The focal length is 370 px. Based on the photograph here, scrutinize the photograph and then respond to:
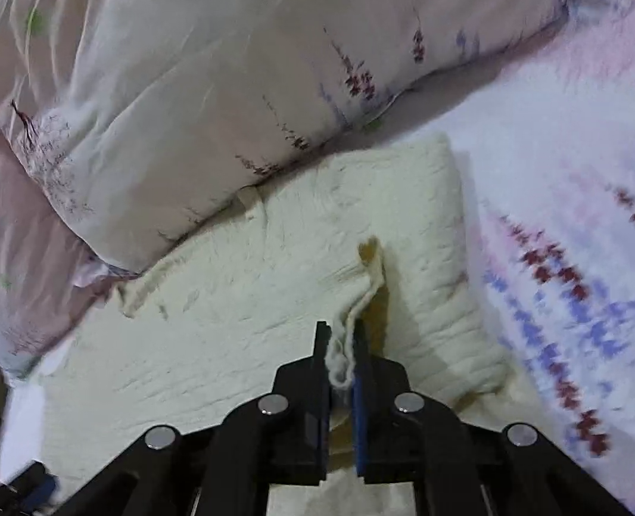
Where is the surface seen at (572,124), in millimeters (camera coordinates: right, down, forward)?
(155, -81, 172)

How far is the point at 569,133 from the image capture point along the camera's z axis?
0.560 feet

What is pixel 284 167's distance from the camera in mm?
297

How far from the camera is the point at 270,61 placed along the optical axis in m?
0.209

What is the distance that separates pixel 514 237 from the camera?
161 mm

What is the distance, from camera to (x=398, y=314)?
0.485ft

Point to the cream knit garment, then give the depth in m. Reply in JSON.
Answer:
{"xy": [283, 283], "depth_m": 0.219}

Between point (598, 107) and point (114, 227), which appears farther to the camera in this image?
point (114, 227)

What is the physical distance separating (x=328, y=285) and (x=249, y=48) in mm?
155

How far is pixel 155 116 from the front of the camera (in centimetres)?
22.9

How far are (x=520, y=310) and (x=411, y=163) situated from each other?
0.106m

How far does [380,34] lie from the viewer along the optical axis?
20.6cm

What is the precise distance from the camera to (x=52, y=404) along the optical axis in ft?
1.036

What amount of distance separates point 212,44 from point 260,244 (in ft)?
0.465

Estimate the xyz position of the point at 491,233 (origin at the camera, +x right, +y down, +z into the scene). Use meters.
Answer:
(0.088, -0.012, 0.170)

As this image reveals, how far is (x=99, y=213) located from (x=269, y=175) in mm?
165

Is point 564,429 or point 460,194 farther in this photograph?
point 460,194

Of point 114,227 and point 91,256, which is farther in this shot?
point 91,256
